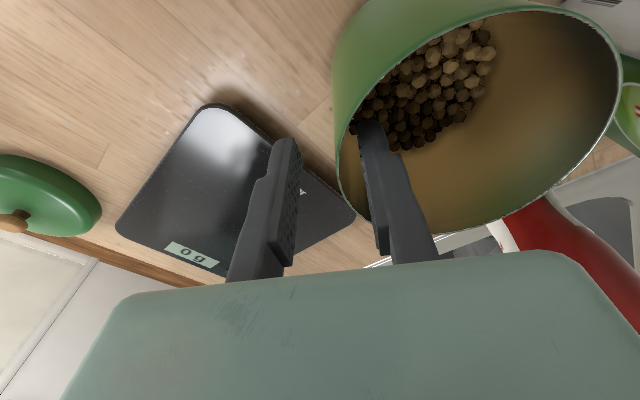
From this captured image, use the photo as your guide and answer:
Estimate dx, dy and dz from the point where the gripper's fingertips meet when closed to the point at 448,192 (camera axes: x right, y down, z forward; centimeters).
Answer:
(7.2, 3.4, 1.4)

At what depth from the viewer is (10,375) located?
150.3 cm

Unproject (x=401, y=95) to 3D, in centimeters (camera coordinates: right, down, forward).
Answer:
(4.8, -6.2, 14.3)

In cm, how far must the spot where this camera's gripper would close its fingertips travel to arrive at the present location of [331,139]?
7.4

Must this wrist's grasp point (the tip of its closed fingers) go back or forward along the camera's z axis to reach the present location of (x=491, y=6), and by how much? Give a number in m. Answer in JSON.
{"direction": "back", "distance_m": 0.064}

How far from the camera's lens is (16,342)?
158.3 cm

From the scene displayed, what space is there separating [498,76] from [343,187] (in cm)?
11.4

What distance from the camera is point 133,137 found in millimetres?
203

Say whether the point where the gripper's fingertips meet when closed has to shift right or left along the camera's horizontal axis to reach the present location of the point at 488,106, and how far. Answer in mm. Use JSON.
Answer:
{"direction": "right", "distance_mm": 97}

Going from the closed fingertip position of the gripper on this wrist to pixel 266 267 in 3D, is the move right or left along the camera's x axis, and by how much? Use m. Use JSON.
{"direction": "left", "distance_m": 0.020}

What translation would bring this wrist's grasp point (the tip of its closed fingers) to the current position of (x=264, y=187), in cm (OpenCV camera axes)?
(-2.5, 3.4, -3.8)

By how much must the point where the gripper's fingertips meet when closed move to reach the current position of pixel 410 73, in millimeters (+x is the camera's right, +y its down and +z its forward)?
(49, -35, 13)

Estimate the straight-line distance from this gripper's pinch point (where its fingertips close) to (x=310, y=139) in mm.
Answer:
75

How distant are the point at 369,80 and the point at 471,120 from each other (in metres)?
0.12

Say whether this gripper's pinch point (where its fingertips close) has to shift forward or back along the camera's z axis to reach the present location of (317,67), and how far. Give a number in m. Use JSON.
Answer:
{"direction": "forward", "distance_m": 0.034}

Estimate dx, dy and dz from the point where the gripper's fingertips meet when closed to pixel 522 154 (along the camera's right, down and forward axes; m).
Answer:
(0.095, 0.016, -0.010)

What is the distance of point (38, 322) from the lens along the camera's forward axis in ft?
5.54

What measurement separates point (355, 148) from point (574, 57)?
104mm

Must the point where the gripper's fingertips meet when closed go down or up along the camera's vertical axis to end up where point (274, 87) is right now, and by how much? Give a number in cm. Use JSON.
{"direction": "up", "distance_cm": 4.1}

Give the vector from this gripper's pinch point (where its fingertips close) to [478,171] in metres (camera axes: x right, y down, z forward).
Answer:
(0.086, 0.022, 0.010)
